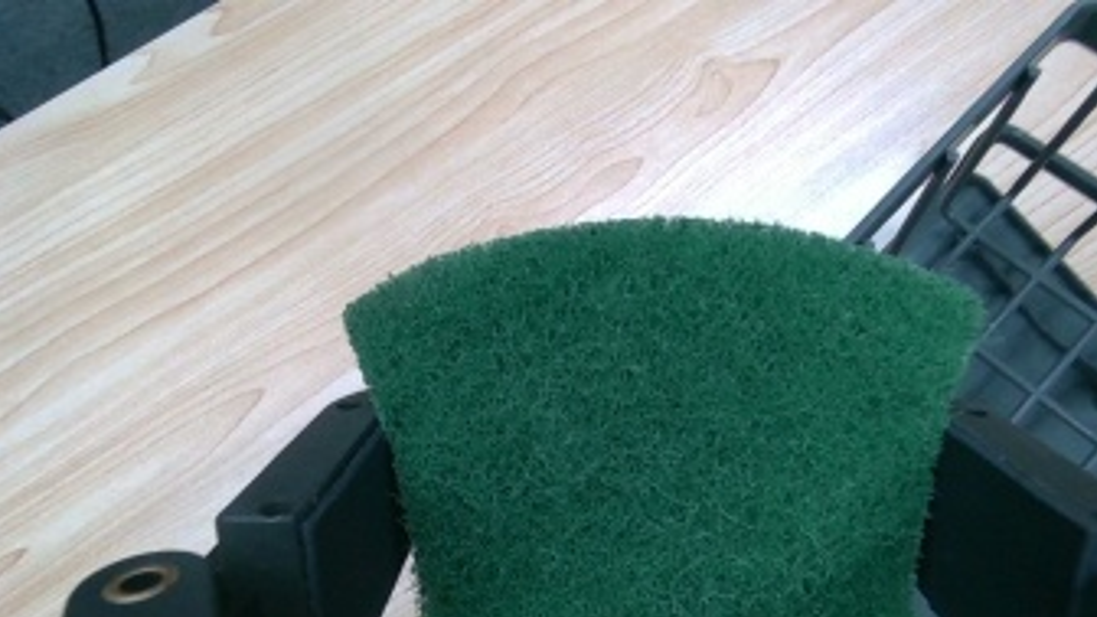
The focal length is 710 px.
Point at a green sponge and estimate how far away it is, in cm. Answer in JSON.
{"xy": [661, 383], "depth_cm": 7.1}
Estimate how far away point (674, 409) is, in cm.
7.1
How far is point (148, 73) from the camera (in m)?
0.30
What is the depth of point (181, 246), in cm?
27.4
